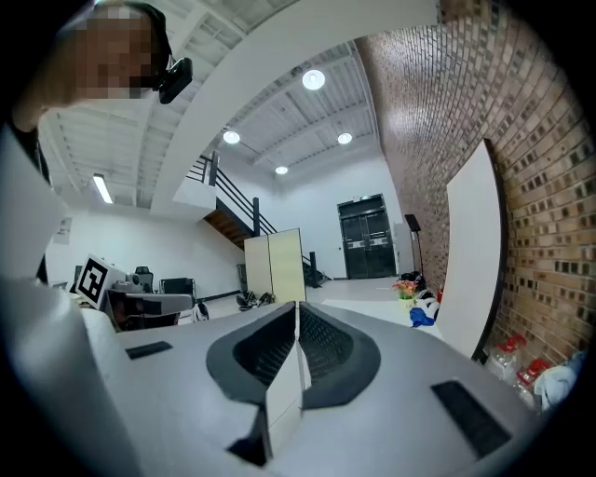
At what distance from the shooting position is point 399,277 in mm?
4233

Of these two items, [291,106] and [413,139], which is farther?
[291,106]

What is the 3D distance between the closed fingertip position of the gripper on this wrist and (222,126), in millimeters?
1706

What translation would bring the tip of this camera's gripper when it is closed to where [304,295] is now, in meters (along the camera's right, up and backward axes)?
(0.148, -1.249, -2.781)

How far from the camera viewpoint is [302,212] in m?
6.804

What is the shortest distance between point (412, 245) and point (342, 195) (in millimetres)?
3450

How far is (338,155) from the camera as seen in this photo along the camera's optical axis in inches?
228.97

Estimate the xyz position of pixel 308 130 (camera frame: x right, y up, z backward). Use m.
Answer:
(0.388, 3.960, -4.582)

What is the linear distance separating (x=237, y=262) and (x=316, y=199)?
438.6cm

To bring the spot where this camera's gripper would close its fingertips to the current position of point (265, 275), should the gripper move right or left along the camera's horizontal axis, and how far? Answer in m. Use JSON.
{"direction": "left", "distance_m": 0.818}

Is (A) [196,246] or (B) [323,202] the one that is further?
(B) [323,202]

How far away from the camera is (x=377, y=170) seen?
16.811ft

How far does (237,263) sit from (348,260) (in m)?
4.438

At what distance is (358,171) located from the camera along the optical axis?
5.543 m

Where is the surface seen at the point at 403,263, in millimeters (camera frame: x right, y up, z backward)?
(3304, -869, -3764)

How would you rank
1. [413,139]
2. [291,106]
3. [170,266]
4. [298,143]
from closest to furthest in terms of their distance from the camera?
[413,139], [170,266], [291,106], [298,143]

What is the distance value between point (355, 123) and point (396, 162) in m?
2.637

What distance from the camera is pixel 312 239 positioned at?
6449 millimetres

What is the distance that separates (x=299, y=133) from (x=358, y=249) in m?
5.219

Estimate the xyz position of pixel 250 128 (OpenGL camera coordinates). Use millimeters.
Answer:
(-1815, 4035, -4358)

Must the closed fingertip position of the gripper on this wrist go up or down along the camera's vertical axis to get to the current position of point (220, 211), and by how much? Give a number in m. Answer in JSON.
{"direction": "up", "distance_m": 0.729}

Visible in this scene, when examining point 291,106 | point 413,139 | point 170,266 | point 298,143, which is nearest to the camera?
point 413,139

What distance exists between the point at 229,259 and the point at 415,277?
5711 millimetres

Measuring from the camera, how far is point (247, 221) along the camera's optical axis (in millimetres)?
5197

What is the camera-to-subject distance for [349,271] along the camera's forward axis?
18.361 ft

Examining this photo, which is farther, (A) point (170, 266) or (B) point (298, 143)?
(B) point (298, 143)

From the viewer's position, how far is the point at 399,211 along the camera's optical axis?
4681mm
